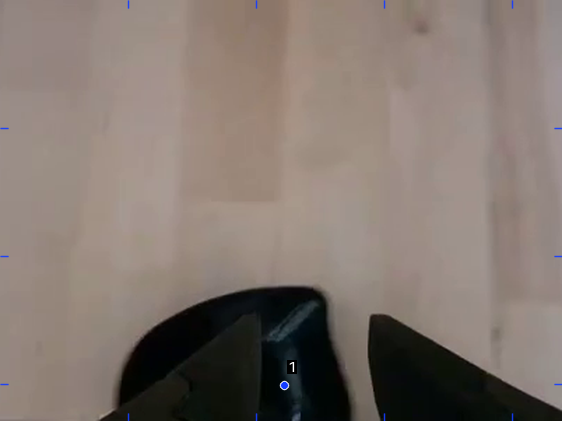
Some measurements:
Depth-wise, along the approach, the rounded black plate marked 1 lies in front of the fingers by forty-eight millimetres.
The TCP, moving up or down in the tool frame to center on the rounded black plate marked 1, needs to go forty-nine millimetres down.
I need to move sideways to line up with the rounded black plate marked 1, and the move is one millimetre to the left.
